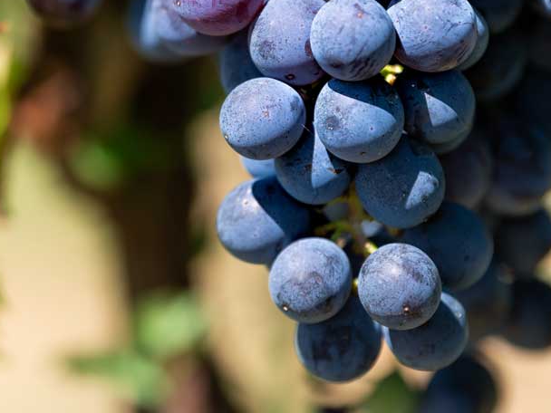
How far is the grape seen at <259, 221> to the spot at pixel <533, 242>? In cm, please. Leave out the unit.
7.9

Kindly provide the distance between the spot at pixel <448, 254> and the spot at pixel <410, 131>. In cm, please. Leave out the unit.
2.6

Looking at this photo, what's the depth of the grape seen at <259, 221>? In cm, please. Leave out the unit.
26.7

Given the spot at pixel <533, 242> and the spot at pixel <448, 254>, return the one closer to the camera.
spot at pixel <448, 254>

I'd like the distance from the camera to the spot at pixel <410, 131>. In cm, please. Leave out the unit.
25.8

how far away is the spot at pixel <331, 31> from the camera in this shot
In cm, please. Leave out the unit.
24.7

